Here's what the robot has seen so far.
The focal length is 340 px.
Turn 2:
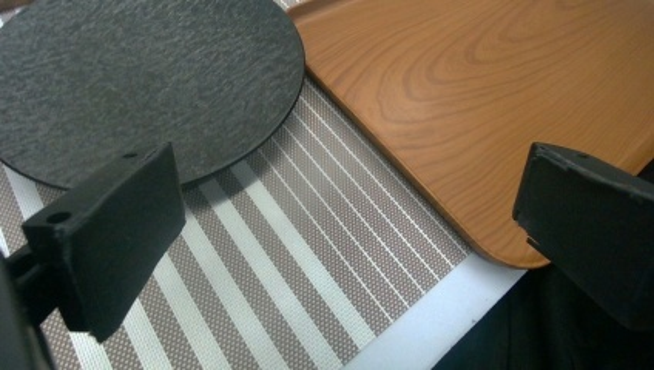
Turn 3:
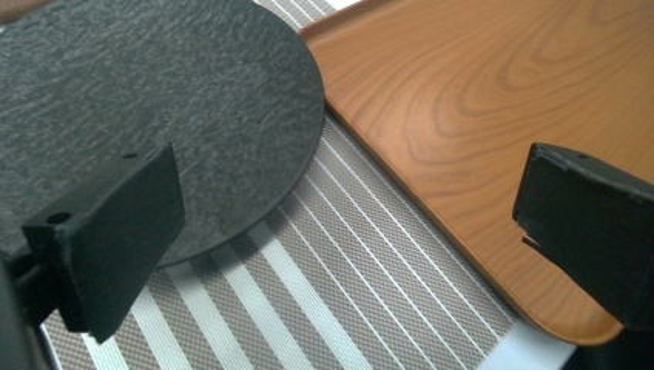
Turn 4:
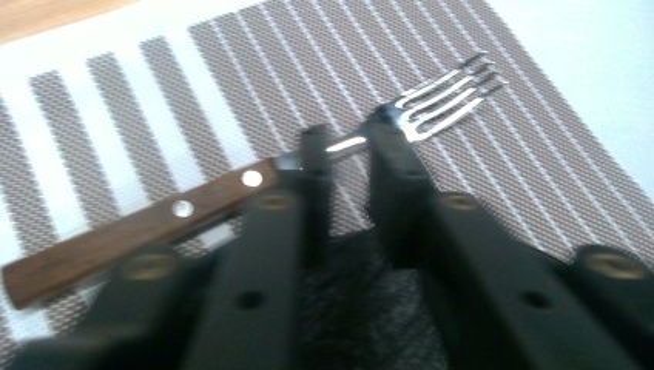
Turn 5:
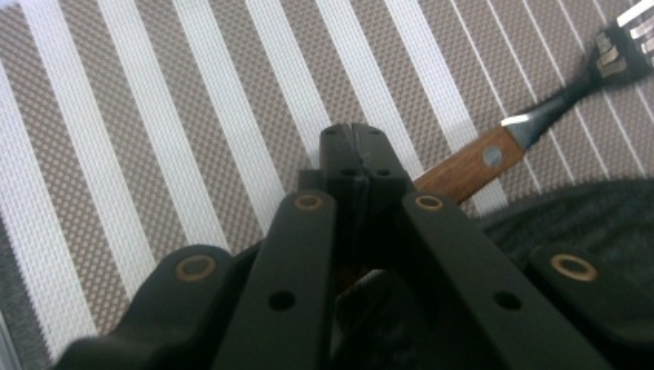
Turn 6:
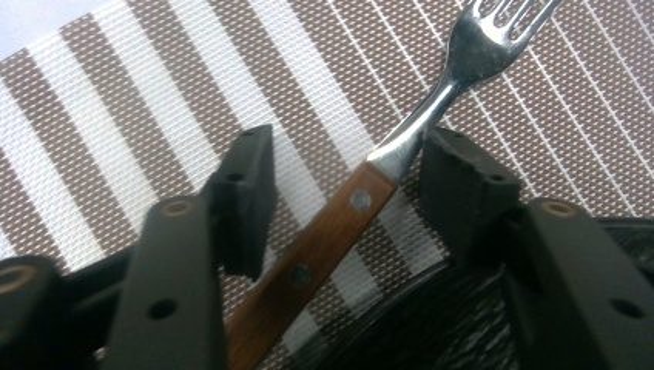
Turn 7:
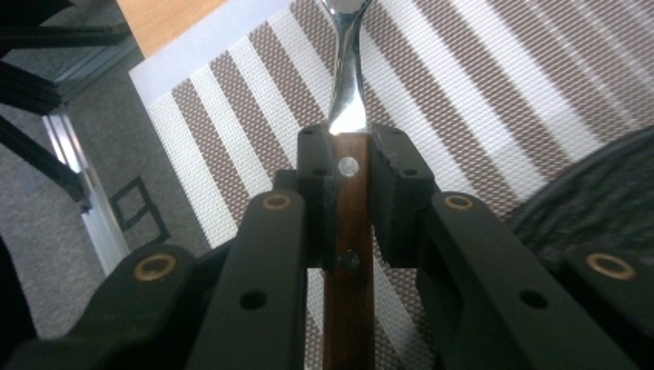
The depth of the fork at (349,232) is 10.0 cm.
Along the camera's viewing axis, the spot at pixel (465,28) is 13.6 cm out.
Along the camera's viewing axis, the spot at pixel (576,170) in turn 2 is 7.3 cm out.
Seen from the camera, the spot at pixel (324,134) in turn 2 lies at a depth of 23.5 cm.
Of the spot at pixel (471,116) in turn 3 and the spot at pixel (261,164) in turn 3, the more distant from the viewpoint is the spot at pixel (471,116) in turn 3.
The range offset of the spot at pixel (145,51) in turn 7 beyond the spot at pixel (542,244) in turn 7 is 6.6 cm.
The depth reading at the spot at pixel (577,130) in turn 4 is 16.2 cm.
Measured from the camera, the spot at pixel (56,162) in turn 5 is 10.6 cm away.
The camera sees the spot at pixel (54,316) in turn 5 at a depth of 10.2 cm.
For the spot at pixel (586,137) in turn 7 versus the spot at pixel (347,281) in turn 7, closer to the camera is the spot at pixel (347,281) in turn 7.
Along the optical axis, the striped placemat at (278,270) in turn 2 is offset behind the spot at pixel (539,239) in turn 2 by 10.4 cm.
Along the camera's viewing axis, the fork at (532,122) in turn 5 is 11.5 cm out.
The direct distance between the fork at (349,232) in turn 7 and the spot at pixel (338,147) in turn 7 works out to 2.7 cm.
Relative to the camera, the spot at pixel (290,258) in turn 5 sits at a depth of 6.3 cm.
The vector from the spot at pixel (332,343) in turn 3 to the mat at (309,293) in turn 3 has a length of 2.6 cm.
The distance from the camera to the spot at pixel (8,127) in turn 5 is 10.7 cm.
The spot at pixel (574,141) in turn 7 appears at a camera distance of 12.3 cm.
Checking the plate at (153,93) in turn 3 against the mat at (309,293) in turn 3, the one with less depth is the mat.
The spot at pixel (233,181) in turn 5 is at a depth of 10.9 cm.
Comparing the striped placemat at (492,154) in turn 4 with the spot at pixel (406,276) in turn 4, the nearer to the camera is the spot at pixel (406,276) in turn 4.
